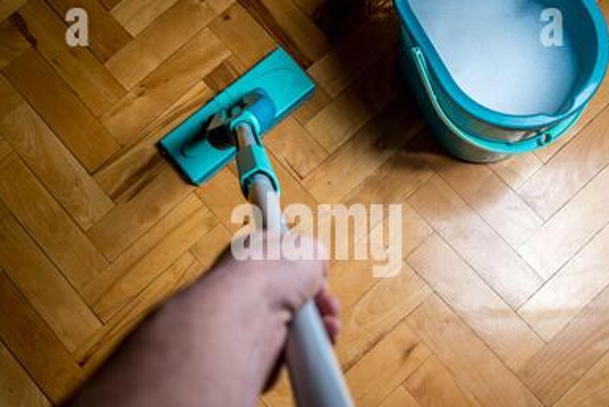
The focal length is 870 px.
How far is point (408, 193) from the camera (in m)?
1.572
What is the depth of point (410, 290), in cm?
153.8
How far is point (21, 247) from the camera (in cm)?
157.6
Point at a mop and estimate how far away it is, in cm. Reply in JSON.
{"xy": [260, 187], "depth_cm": 127.0}
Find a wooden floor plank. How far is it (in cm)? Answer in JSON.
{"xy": [475, 366], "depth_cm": 150.8}
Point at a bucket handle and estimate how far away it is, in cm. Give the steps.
Location: (481, 141)
Endpoints: (418, 75), (549, 143)
Span in pixels = sqrt((549 - 418)^2 + (143 - 75)^2) = 148 px
Actual span ≈ 24.5 cm
Distance from the camera = focal length * actual span / span in pixels = 870 * 24.5 / 148 = 144.0 cm
